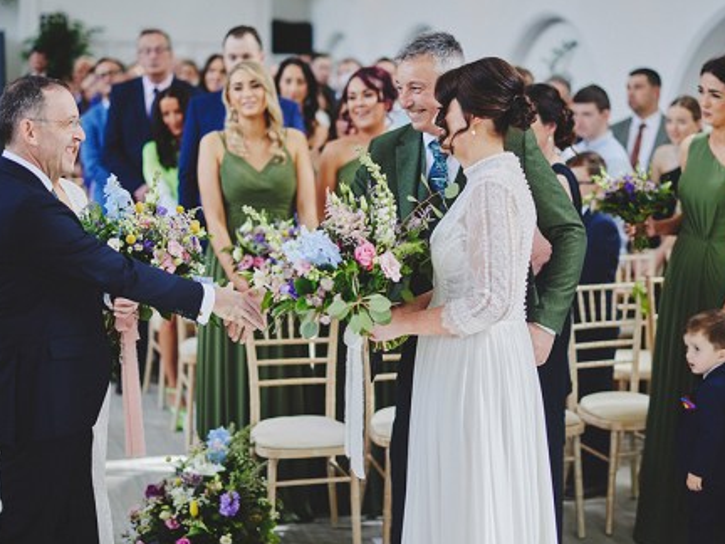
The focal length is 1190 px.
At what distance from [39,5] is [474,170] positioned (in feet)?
47.0

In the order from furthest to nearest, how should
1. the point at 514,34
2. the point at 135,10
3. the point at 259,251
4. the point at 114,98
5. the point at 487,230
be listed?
the point at 135,10
the point at 514,34
the point at 114,98
the point at 259,251
the point at 487,230

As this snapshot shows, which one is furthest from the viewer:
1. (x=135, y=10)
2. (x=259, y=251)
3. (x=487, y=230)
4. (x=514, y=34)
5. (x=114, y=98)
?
(x=135, y=10)

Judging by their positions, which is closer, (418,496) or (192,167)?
(418,496)

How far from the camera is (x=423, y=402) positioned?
346 cm

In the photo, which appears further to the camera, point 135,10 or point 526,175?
point 135,10

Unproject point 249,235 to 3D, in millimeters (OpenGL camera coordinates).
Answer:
(-384, 123, -4073)

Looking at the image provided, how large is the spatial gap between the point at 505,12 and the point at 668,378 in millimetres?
6921

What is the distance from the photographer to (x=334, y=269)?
10.8 feet

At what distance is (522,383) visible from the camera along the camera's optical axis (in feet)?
11.2

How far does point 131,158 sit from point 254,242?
168 inches

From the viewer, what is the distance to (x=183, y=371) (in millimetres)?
7267

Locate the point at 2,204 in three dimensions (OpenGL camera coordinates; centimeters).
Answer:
(-100, 19, -337)

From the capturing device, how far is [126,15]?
16.7 meters

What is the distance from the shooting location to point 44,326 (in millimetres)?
3445

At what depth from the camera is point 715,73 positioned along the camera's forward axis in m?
4.74

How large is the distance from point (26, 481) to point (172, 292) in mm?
684

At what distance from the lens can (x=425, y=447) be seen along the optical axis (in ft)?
11.3

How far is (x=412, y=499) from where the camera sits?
138 inches

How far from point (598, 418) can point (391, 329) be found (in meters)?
2.20

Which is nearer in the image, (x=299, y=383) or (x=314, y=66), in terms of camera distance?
(x=299, y=383)

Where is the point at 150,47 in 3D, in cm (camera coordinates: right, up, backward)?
(-141, 149, -799)

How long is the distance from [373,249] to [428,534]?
0.86m
